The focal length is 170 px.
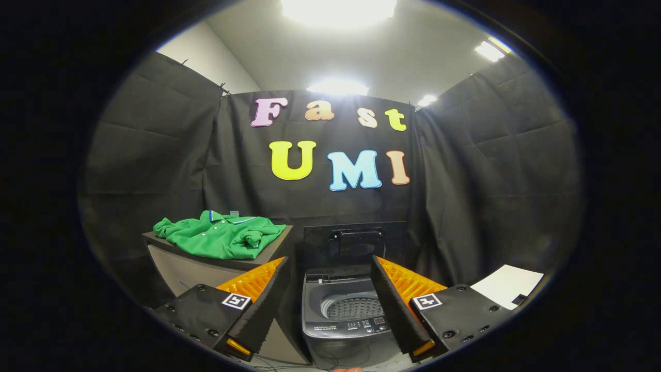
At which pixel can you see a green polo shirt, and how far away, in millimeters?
(221,237), 283 millimeters

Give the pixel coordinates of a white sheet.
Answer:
(506, 285)

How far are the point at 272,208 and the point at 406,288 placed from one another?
3.475 feet

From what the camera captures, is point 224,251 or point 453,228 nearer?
point 224,251

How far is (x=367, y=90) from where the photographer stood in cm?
245.3

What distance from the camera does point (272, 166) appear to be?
3.581 ft

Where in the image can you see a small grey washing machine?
(345,323)

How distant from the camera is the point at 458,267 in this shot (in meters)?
0.776

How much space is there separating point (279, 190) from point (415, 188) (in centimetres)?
105.3

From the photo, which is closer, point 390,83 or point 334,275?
point 334,275

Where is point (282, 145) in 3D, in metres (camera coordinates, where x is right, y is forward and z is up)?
(-0.376, 1.119, 0.385)

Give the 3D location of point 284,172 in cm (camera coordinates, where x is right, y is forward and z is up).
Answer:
(-34.1, 110.5, 16.2)

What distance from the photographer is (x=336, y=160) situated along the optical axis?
1163 mm

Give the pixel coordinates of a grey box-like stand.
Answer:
(175,265)

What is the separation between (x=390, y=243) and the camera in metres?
0.546

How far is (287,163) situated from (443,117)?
1.347 meters

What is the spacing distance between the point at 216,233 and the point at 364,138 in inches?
47.90

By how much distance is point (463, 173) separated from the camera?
2.989 ft

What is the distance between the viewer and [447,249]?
90.9 centimetres

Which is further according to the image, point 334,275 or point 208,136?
point 208,136

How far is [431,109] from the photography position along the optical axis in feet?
3.991
